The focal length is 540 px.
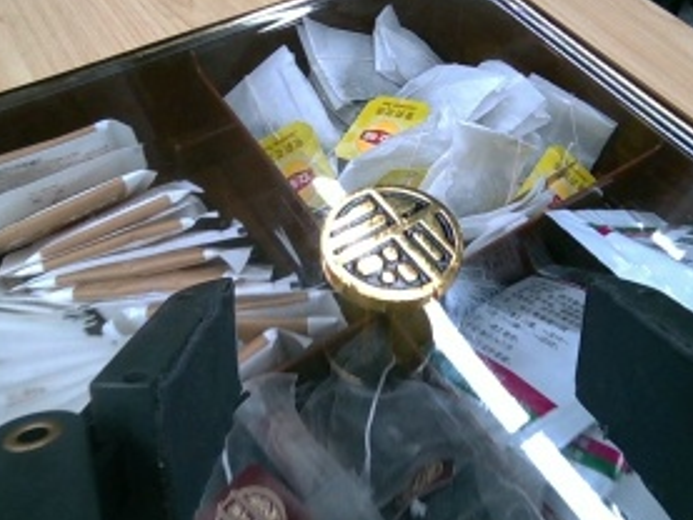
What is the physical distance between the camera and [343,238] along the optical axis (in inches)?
4.85

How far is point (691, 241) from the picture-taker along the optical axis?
17.3 centimetres

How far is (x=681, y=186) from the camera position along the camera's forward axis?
0.188 metres

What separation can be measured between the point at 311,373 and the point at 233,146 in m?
0.105

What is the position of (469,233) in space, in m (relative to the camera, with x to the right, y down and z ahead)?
(0.039, -0.008, 0.170)

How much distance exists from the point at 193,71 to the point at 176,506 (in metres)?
0.172

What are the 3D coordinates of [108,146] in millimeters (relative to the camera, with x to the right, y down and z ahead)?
(-80, -39, 187)

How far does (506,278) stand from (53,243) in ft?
0.499

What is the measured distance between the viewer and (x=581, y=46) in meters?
0.205

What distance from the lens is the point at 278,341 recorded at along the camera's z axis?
5.58 inches

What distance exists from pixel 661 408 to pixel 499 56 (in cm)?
19.4

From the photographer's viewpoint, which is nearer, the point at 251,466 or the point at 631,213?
the point at 251,466

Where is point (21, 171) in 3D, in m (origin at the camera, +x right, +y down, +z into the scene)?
(-0.105, -0.029, 0.178)

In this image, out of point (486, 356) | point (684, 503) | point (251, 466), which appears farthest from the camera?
point (486, 356)

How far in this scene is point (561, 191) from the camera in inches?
8.10

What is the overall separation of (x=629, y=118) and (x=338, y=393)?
150 mm

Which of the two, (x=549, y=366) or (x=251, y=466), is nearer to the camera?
(x=251, y=466)

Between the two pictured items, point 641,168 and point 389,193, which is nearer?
point 389,193

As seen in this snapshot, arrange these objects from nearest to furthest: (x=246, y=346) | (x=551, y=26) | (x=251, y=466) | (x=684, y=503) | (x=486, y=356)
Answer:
(x=684, y=503) < (x=251, y=466) < (x=246, y=346) < (x=486, y=356) < (x=551, y=26)

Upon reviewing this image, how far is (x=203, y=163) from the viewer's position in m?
0.232

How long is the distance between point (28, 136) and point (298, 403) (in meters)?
0.133

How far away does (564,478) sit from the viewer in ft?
0.426

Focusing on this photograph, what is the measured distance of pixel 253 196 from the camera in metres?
0.209
